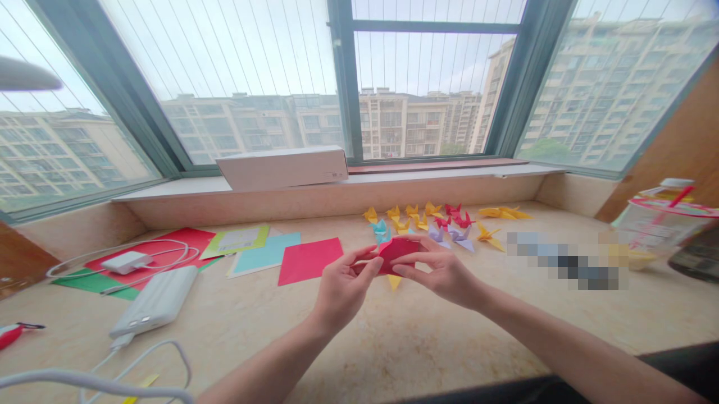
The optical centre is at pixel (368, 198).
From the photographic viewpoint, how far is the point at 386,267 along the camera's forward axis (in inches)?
10.46

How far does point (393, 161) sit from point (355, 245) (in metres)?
0.605

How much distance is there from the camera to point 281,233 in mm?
556

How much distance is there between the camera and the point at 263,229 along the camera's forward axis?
587 millimetres

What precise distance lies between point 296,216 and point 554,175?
100.4 centimetres

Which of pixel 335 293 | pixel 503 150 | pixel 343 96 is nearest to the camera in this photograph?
pixel 335 293

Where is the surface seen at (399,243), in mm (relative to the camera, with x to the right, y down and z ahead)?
(50, 96, 288)

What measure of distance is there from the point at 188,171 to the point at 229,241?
0.541 metres

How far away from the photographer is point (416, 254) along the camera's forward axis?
0.259m

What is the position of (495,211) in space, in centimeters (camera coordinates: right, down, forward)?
(44.1, 5.8, 61.8)

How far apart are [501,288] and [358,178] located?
0.528 meters

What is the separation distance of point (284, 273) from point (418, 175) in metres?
0.563

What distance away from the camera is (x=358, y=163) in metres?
0.850

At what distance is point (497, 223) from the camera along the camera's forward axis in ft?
1.830

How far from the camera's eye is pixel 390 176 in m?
0.653

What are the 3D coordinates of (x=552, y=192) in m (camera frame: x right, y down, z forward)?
(0.731, -0.033, 0.706)

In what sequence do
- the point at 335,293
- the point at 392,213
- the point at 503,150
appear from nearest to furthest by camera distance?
the point at 335,293 < the point at 392,213 < the point at 503,150

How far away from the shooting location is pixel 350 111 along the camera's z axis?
2.322 ft

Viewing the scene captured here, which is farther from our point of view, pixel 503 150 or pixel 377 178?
pixel 503 150

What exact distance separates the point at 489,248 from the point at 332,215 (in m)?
0.509

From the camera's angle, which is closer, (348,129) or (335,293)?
(335,293)

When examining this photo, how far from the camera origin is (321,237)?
526 mm

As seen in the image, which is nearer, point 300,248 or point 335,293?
point 335,293
